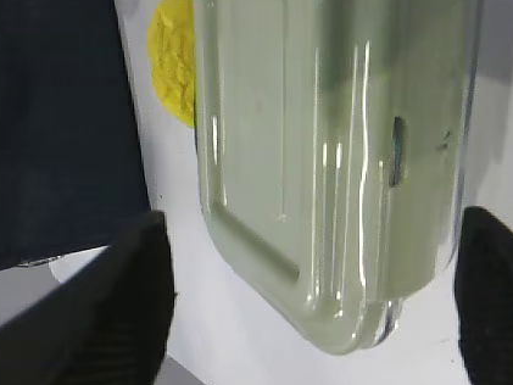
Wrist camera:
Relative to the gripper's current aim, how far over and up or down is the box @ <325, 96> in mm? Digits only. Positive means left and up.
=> [-5, 17]
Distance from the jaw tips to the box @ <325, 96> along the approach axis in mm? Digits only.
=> 40
